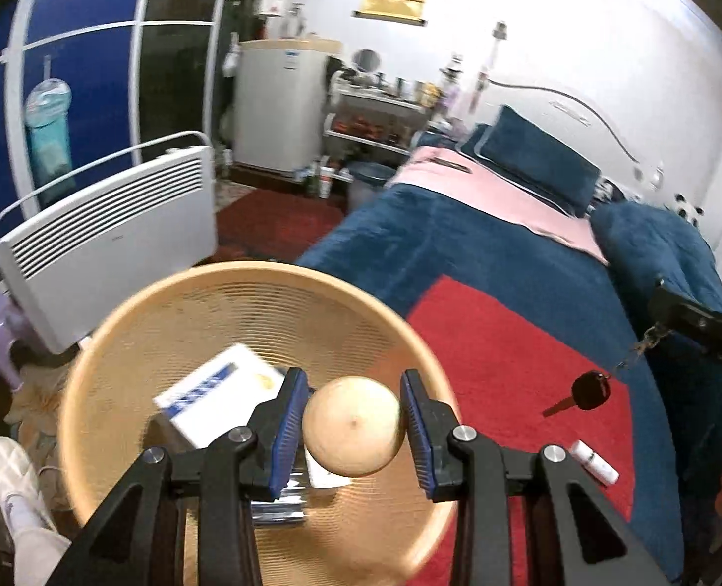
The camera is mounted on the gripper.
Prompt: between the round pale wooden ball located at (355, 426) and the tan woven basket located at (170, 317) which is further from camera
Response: the tan woven basket

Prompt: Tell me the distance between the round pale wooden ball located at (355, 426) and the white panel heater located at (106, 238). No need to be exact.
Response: 90 cm

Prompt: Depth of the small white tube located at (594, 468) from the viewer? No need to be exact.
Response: 25 cm

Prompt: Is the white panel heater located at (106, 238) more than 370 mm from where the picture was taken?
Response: yes

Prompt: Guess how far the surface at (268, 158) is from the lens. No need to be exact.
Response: 155 cm

